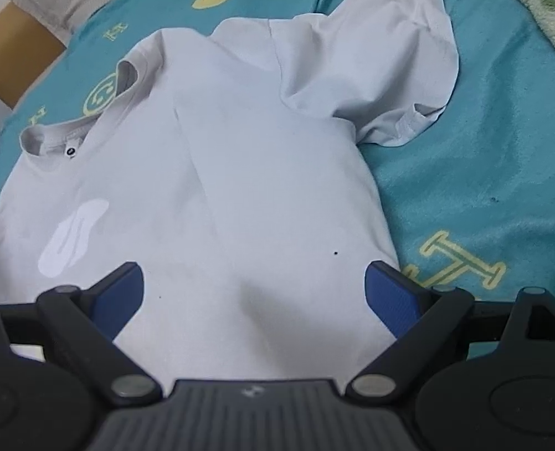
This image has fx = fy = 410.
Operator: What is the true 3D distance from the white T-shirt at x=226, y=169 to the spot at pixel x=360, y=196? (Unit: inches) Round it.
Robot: approx. 3in
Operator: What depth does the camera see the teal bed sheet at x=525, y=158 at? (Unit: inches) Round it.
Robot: approx. 7in
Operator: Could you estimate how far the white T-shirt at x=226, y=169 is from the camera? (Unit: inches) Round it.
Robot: approx. 9in
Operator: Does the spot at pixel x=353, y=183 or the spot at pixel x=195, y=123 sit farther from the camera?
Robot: the spot at pixel x=195, y=123
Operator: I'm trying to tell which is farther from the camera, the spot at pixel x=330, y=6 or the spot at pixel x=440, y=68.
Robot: the spot at pixel x=330, y=6
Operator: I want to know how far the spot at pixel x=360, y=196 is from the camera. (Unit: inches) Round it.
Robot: approx. 8in
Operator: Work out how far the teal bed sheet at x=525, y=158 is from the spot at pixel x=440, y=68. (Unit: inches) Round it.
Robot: approx. 3in
